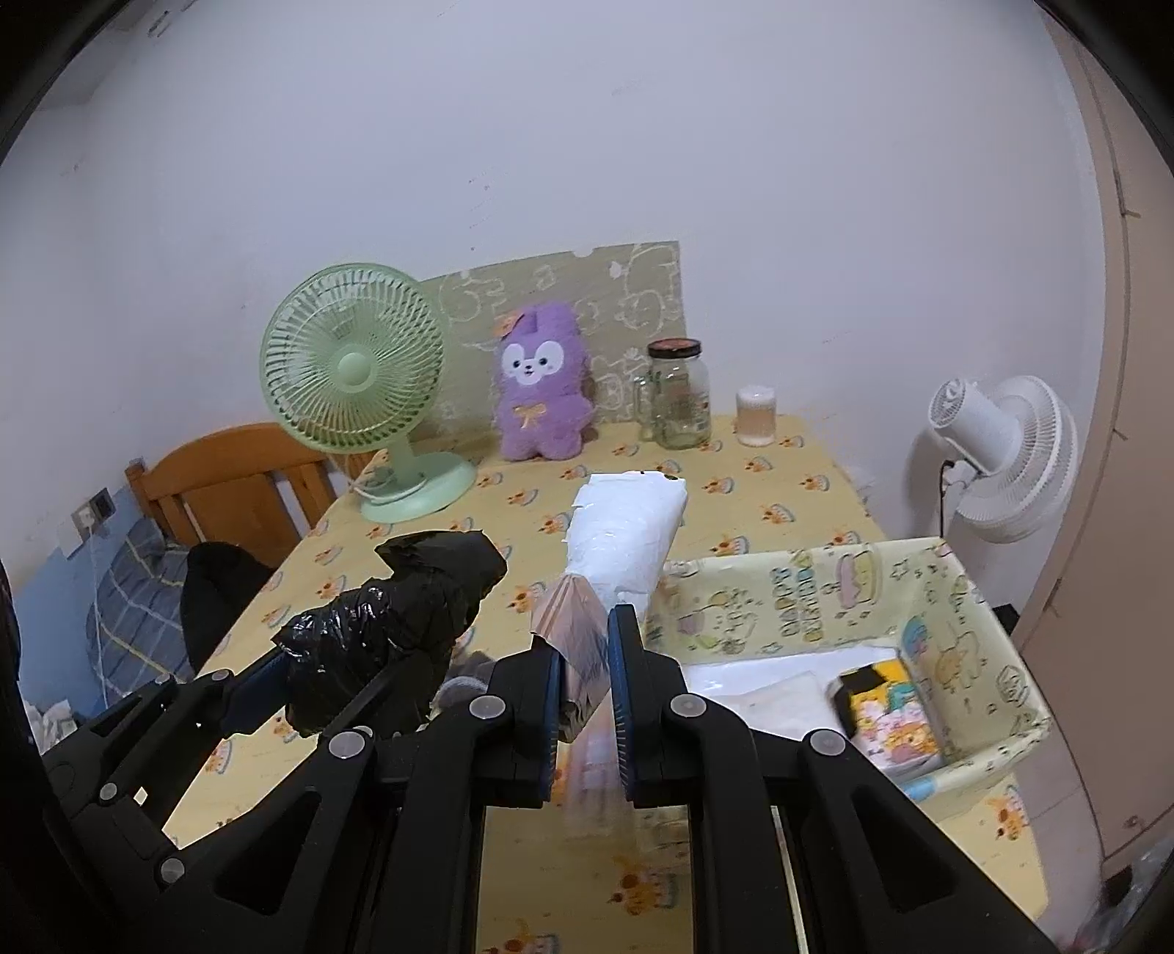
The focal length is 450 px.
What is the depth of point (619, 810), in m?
0.21
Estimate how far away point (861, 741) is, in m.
0.19
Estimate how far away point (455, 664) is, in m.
0.29
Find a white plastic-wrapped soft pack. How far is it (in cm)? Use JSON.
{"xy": [625, 521], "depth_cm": 13.6}
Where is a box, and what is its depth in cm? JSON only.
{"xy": [907, 594], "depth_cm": 23.5}
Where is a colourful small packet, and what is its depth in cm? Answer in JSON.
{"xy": [878, 704], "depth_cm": 20.2}
